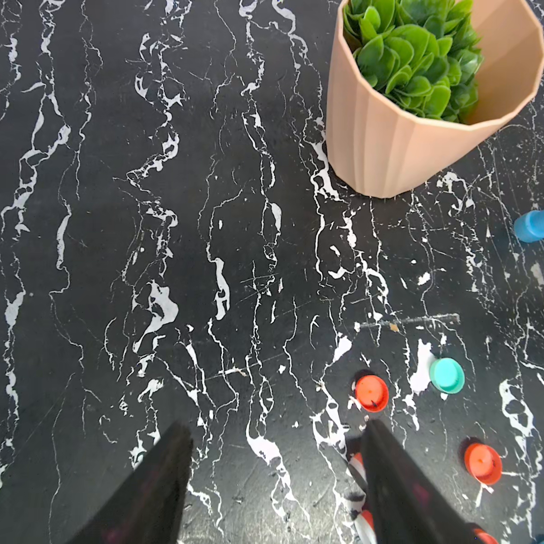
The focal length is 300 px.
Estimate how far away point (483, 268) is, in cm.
28.3
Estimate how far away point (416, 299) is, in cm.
27.4
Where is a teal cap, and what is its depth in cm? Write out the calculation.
Position in the image: (447, 374)
Endpoints: (429, 376), (464, 376)
Size in pixels = 464 - 429 = 35 px
Real size ≈ 3.0 cm
Distance = focal length * real size / size in pixels = 300 * 3.0 / 35 = 25.7 cm
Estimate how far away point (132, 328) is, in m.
0.256
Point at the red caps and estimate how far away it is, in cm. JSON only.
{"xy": [371, 393], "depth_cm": 25.1}
